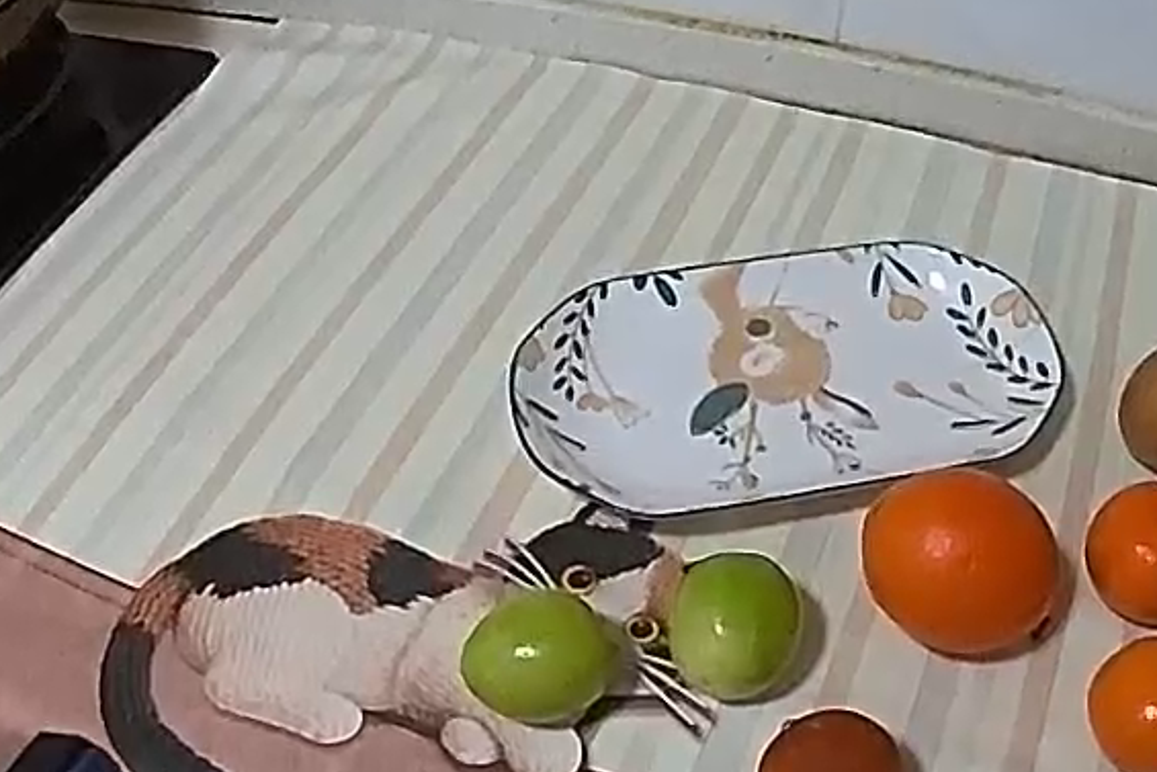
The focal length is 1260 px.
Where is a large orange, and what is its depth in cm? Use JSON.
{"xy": [963, 560], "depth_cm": 50.2}
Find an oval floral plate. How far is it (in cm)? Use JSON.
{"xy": [725, 383], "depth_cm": 64.6}
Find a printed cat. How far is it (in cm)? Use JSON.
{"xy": [304, 625], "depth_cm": 55.9}
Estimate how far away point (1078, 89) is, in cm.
75.1
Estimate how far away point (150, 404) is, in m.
0.656
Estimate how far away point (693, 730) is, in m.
0.519
